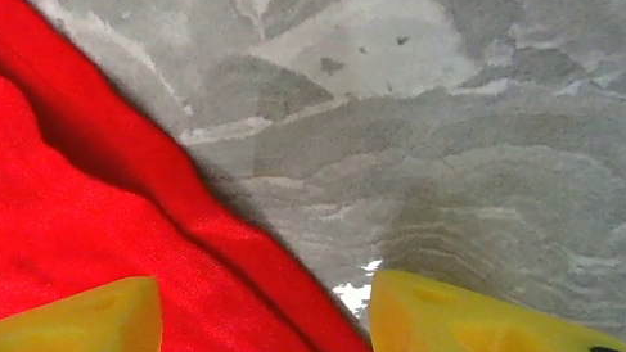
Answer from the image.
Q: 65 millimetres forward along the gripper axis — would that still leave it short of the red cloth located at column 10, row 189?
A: No
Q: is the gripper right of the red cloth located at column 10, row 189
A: Yes
